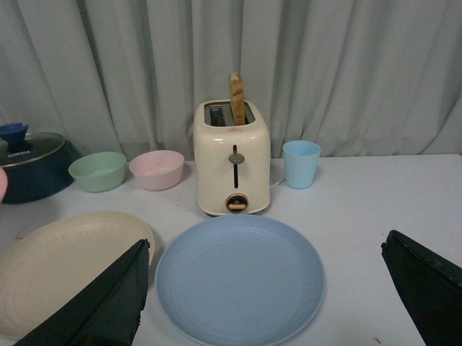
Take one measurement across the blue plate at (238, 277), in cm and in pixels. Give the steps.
True size ≈ 22.3 cm
Edges: (155, 280), (324, 280)
Apparent size = 324 - 155 = 169 px
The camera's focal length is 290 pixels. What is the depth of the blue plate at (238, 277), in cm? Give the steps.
Distance = focal length * true size / apparent size = 290 * 22.3 / 169 = 38.3 cm
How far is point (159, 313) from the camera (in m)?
0.365
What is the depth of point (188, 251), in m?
0.438
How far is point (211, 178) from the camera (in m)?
0.479
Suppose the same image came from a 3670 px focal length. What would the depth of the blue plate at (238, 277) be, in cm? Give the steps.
Distance = focal length * true size / apparent size = 3670 * 22.3 / 169 = 484.3 cm
